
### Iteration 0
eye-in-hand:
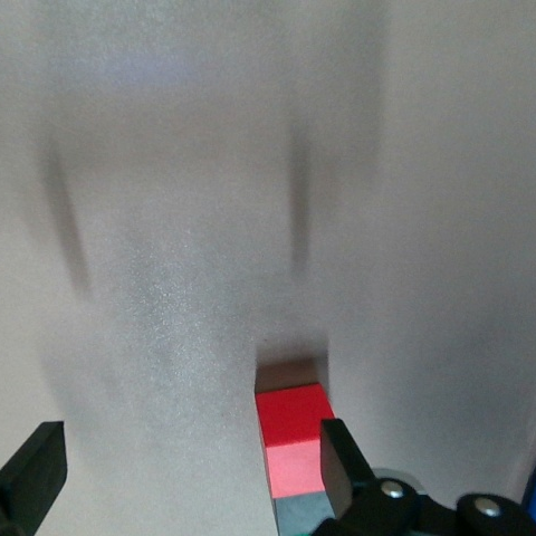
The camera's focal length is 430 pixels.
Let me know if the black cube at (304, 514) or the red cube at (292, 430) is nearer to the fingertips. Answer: Of the black cube at (304, 514) and the red cube at (292, 430), the manipulator's fingertips sit nearer to the red cube.

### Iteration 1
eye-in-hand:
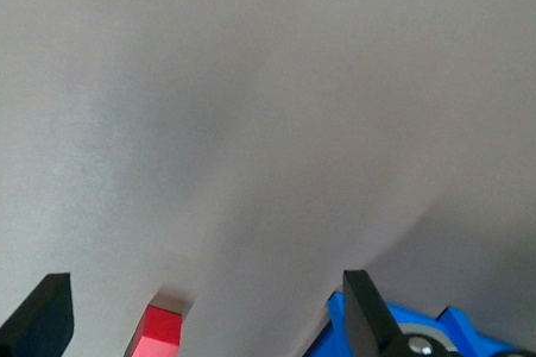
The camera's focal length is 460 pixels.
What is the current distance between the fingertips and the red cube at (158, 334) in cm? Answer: The distance from the fingertips to the red cube at (158, 334) is 28.5 centimetres.
